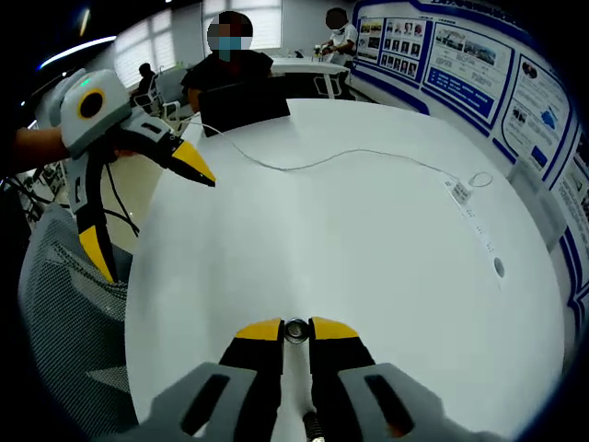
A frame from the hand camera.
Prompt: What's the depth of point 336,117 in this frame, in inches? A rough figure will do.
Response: 18

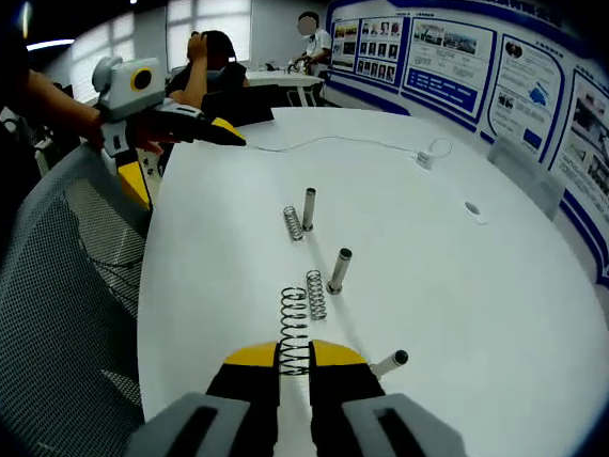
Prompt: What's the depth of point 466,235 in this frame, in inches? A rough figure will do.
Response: 13

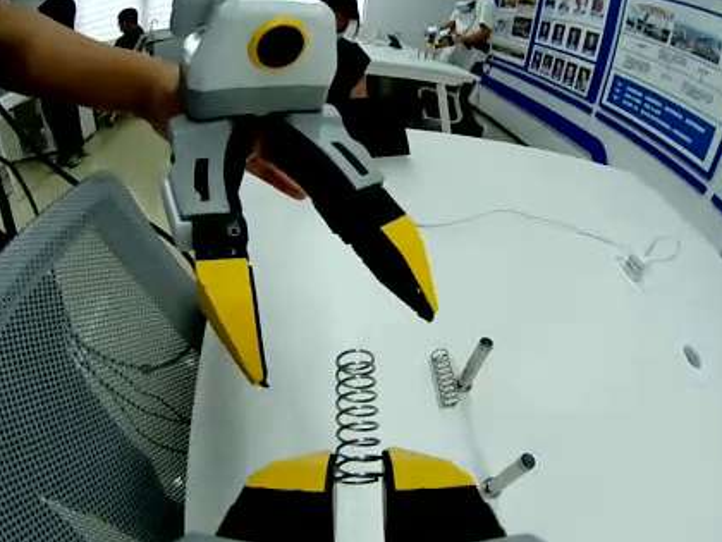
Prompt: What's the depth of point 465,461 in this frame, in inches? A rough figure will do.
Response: 9

